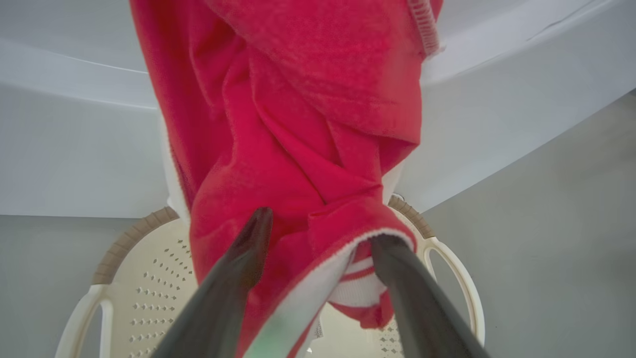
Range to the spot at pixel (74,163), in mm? 167 millimetres
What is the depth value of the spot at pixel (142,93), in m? 0.126 metres
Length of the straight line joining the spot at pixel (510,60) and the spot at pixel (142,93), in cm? 18.6 centimetres
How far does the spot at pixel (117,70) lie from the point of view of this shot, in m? 0.118 metres
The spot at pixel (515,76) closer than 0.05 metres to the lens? no
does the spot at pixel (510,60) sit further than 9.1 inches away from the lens no
